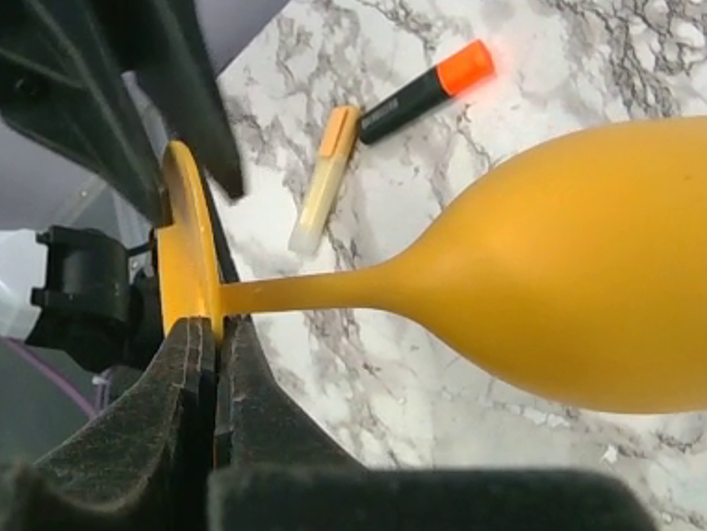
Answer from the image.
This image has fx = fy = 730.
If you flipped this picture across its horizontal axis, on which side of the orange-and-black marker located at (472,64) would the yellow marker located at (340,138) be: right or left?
left
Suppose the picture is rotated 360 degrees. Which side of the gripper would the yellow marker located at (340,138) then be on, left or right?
right
